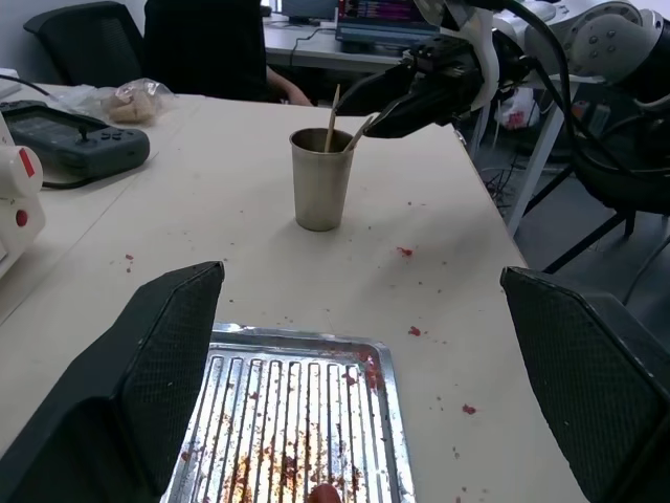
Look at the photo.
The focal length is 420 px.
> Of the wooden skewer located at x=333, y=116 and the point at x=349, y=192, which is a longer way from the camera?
The point at x=349, y=192.
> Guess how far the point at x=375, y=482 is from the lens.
21.1 cm.
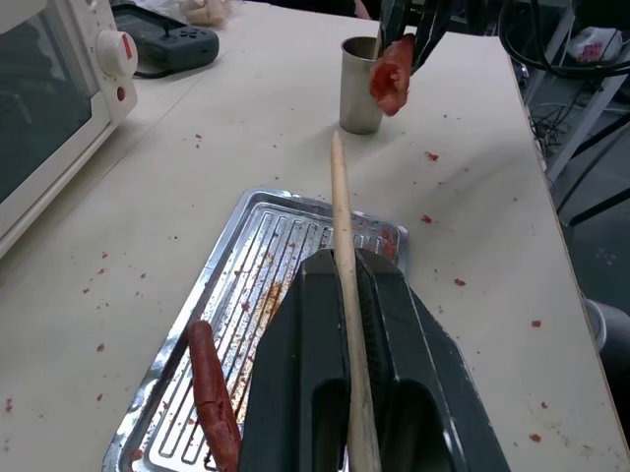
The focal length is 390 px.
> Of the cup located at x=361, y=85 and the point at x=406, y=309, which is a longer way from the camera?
The cup located at x=361, y=85.
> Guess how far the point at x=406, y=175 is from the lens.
37.4 cm.
